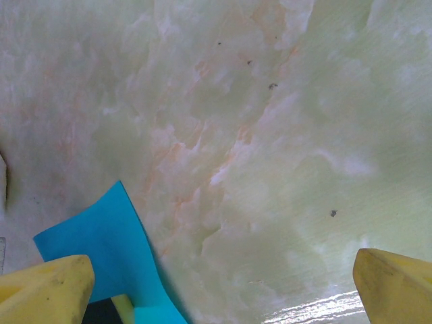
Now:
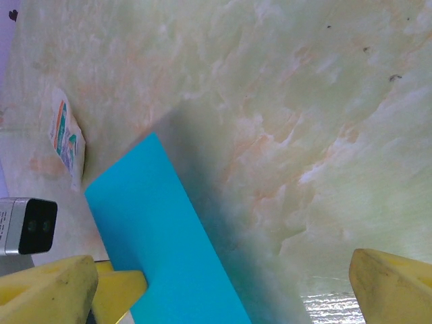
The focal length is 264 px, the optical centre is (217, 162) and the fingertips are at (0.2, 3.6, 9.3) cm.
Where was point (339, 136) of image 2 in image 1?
[237, 139]
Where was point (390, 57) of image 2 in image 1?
[267, 69]
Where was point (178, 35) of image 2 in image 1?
[92, 52]
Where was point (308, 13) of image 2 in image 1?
[202, 31]
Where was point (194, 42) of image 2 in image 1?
[107, 58]
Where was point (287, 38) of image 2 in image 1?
[188, 54]
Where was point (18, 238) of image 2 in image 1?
out of view
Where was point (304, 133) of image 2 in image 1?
[210, 139]
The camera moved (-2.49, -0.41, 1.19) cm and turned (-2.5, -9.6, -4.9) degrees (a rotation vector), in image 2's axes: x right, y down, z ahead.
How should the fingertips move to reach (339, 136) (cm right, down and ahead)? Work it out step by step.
Same point in image 1: (237, 139)
Lens distortion: small
Corrected for the turn = (237, 139) rotated by (2.5, 9.6, 4.9) degrees = (285, 130)
Disparity in x = 285 - 339 = -54 px
Pixels from centre = 285 - 217 = 68 px
Depth = (focal length * move right - pixels from centre * move ahead) / disparity = (264 * (-2.49) - 68 * 1.19) / (-54) = (-657.36 - 80.92) / (-54) = -738.28 / (-54) = 13.7 cm
Right of the camera = (x - centre x) * depth / focal length = (339 - 217) * 13.7 / 264 = 6.3 cm
Down from the camera = (y - centre y) * depth / focal length = (136 - 162) * 13.7 / 264 = -1.3 cm
From the fingertips = (right, down, depth) - fingertips = (6.3, -1.3, 13.7) - (0.2, 3.6, 9.3) = (6.1, -4.9, 4.4) cm
Between the fingers? no
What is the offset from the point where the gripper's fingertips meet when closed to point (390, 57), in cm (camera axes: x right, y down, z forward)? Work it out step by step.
Same point in image 1: (267, 69)
Lens distortion: small
Corrected for the turn = (267, 69) rotated by (2.5, 9.6, 4.9) degrees = (325, 58)
Disparity in x = 325 - 390 = -65 px
Pixels from centre = 325 - 217 = 108 px
Depth = (focal length * move right - pixels from centre * move ahead) / disparity = (264 * (-2.49) - 108 * 1.19) / (-65) = (-657.36 - 128.52) / (-65) = -785.88 / (-65) = 12.1 cm
Right of the camera = (x - centre x) * depth / focal length = (390 - 217) * 12.1 / 264 = 7.9 cm
Down from the camera = (y - centre y) * depth / focal length = (57 - 162) * 12.1 / 264 = -4.8 cm
From the fingertips = (right, down, depth) - fingertips = (7.9, -4.8, 12.1) - (0.2, 3.6, 9.3) = (7.7, -8.4, 2.8) cm
Between the fingers? no
